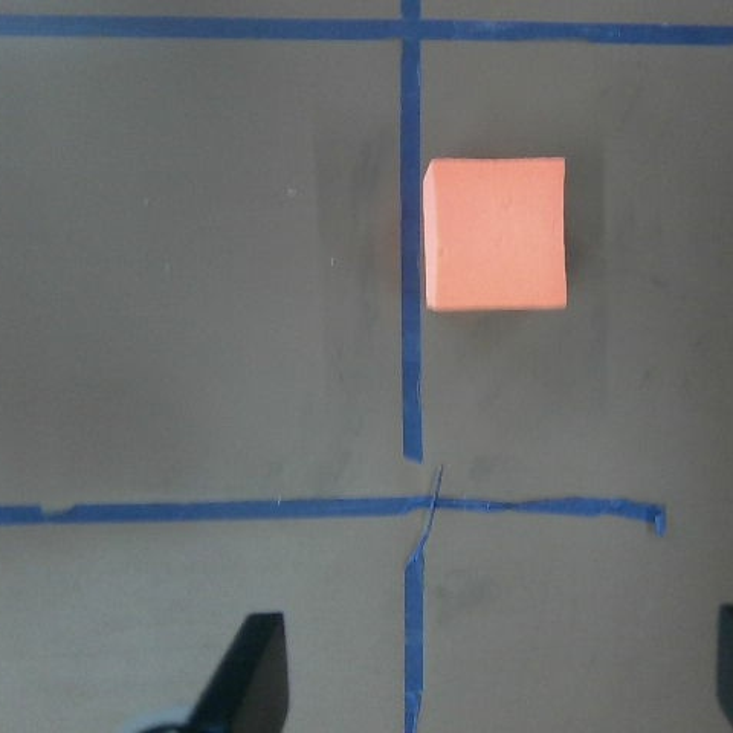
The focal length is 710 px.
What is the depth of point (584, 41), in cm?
35.5
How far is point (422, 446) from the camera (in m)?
0.370
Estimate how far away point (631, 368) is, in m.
0.373
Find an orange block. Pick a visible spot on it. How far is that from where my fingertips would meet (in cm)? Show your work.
Where the fingertips would meet: at (497, 624), depth ~ 16.0 cm
Orange block: at (494, 213), depth ~ 30.0 cm
Forward = object depth - fingertip depth = 30.0 - 16.0 = 14.0 cm
Right of the fingertips ~ 0.9 cm
Down from the fingertips ~ -12.4 cm
Distance = sqrt(forward**2 + right**2 + down**2) = sqrt(14.0**2 + 0.9**2 + (-12.4)**2) = 18.7 cm
